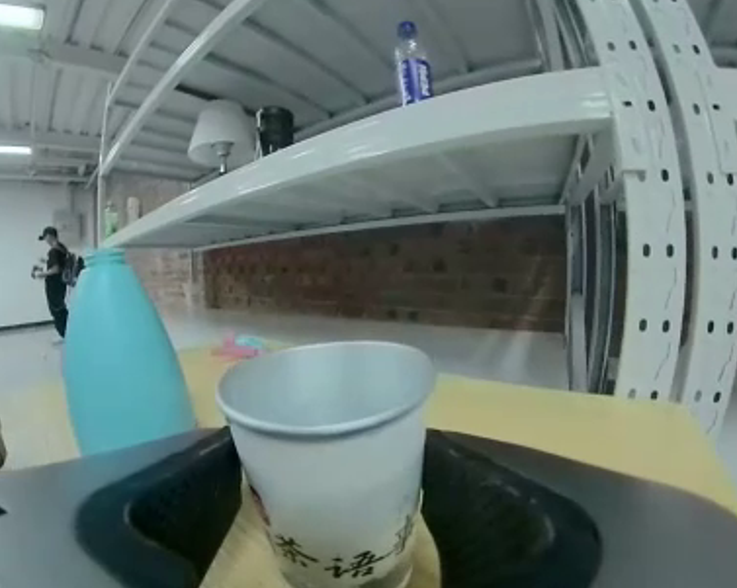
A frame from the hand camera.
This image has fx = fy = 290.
For the log: distance between the point at (118, 407) and the lamp at pixel (219, 133) in centimeters?
85 centimeters
Say whether the point at pixel (278, 129) is located less than 38 centimeters from the camera that shot this.
no
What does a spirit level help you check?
Whether a surface is level
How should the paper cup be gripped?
Gently, so it isn't crushed
I want to know how far the point at pixel (411, 63) is from the camera. Report lengths in centimeters.
37 centimeters
I'd like the distance from the camera to the lamp at pixel (219, 133). Report lengths in centimeters.
72 centimeters
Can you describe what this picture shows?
A gripper's view of a paper cup and a turquoise bottle on a yellow surface, with white metal shelving, a brick wall and a person in the background.
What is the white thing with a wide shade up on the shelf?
A table lamp
